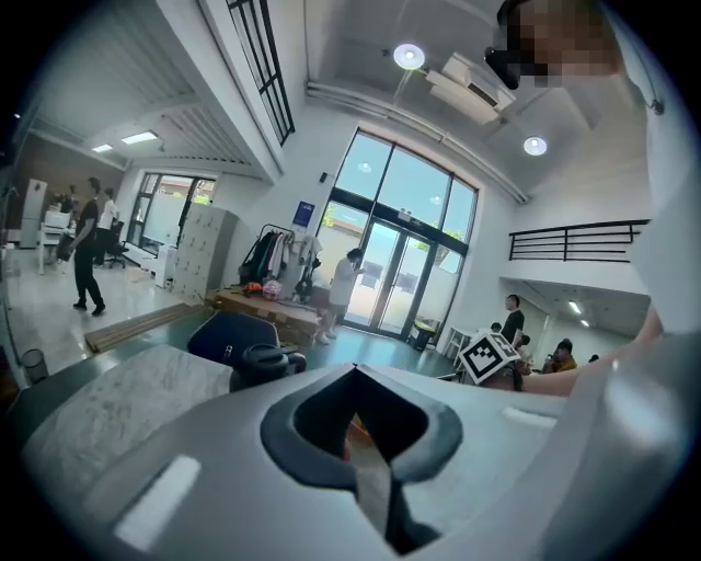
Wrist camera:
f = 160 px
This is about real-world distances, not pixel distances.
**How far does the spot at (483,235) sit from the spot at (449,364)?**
3.07 metres

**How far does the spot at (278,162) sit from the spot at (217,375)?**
3.16 metres

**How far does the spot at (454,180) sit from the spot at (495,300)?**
3.24 metres

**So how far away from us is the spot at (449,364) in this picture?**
3.01 metres

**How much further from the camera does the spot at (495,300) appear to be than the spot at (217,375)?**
3.10 metres

